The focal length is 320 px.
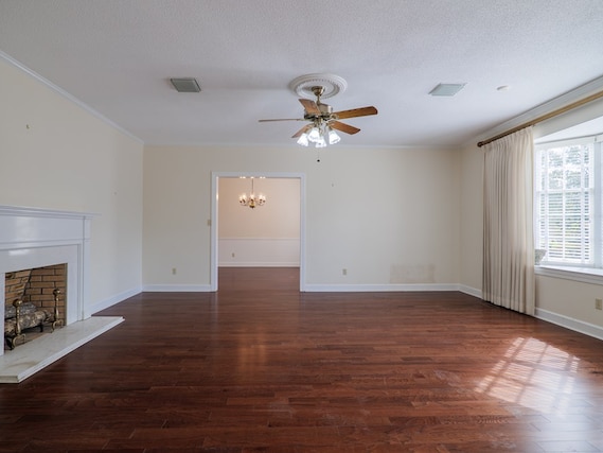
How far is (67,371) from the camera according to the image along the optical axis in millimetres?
2499

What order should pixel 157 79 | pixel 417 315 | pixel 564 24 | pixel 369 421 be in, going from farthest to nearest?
pixel 417 315, pixel 157 79, pixel 564 24, pixel 369 421

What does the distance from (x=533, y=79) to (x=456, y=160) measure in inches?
113

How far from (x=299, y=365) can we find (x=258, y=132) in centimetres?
359

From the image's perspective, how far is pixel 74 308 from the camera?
360 centimetres

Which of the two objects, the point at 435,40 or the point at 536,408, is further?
the point at 435,40

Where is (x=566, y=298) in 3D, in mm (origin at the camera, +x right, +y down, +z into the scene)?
(3171, 865, 3927)

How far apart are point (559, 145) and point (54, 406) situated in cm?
605

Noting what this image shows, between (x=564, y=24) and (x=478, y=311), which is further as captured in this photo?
(x=478, y=311)

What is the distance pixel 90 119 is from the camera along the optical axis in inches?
159

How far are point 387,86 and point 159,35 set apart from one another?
2.24m

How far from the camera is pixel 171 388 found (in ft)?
7.47

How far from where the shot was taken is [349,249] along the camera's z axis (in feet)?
19.5

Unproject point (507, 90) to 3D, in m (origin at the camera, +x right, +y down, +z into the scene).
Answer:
(2.25, -1.49, 3.57)

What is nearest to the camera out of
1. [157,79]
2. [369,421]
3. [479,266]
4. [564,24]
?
[369,421]

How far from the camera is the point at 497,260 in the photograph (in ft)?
15.9

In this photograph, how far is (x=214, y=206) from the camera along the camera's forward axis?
18.7 ft

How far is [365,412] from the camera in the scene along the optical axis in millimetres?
2059

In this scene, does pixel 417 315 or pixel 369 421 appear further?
pixel 417 315

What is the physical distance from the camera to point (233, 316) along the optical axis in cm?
418

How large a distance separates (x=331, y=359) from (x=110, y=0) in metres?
3.22

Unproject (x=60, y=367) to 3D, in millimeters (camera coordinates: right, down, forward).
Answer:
(-2029, 1187, 2570)

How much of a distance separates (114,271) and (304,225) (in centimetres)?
320
